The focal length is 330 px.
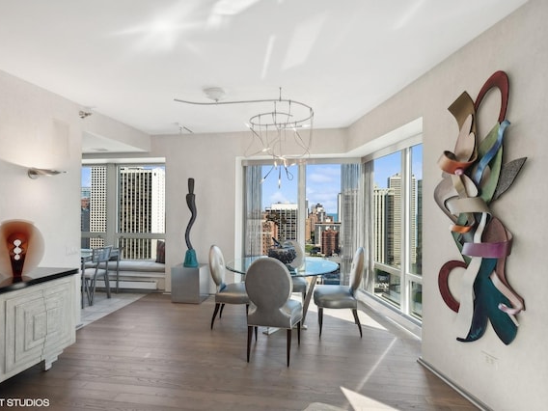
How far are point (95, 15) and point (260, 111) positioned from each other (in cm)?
232

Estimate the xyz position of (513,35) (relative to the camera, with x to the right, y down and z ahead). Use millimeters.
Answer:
(1512, -1073, 2038)

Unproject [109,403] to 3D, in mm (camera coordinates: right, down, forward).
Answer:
(-1199, 1446, 2403)

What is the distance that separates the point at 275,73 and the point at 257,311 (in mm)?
2233

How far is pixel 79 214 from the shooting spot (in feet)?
13.0

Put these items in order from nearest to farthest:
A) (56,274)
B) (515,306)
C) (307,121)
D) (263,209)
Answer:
(515,306), (56,274), (307,121), (263,209)

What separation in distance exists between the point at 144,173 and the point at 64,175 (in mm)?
2718

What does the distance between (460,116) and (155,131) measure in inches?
179

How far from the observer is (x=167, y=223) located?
18.5ft

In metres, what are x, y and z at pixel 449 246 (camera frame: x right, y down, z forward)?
(1.44, 0.34, 2.66)

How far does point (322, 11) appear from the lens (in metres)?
2.04

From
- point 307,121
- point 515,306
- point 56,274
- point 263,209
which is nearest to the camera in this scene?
point 515,306

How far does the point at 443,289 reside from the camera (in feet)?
8.70

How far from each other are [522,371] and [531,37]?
2.02 metres

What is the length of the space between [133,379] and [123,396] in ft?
0.79

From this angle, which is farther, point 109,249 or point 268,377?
point 109,249

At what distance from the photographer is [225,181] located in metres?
5.47

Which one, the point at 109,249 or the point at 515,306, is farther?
the point at 109,249

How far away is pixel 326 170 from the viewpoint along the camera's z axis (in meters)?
5.67

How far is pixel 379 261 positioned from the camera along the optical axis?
5.02 metres

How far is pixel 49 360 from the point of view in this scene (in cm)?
289

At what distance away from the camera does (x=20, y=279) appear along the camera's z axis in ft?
8.96

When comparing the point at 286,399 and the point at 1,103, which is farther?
the point at 1,103
